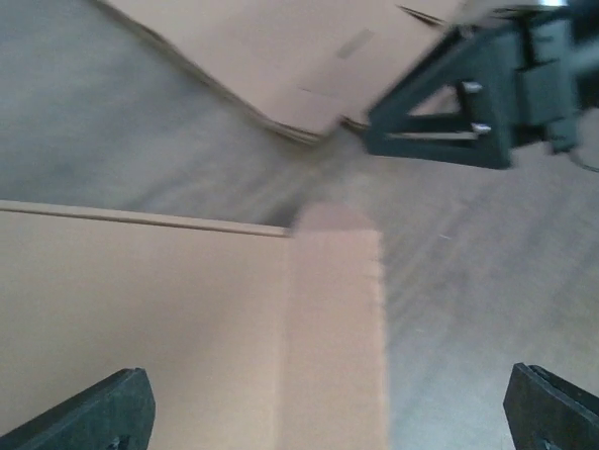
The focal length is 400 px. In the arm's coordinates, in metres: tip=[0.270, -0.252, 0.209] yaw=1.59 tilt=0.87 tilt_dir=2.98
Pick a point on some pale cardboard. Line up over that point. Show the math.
Pale cardboard: pixel (253, 324)
Spot straight below the gripper: (281, 407)
Offset right in the picture ≈ -0.018 m
Offset up in the picture ≈ 0.047 m
Picture right, in the arm's axes = (cos(yaw), sin(yaw)) = (cos(1.59), sin(1.59)) = (-0.019, 1.000)
Picture up, in the arm's axes = (-sin(yaw), cos(yaw)) = (-1.000, -0.019)
Move = offset right × picture right + offset up × picture up = -0.018 × (-0.019, 1.000) + 0.047 × (-1.000, -0.019) = (-0.047, -0.019) m
Target = tip + move = (0.270, -0.252) + (-0.047, -0.019) = (0.223, -0.271) m
Distance to move = √((-0.047)² + (-0.019)²) = 0.051 m
Lined up to begin with (within 0.02 m)? 0.051 ≥ 0.02, so no
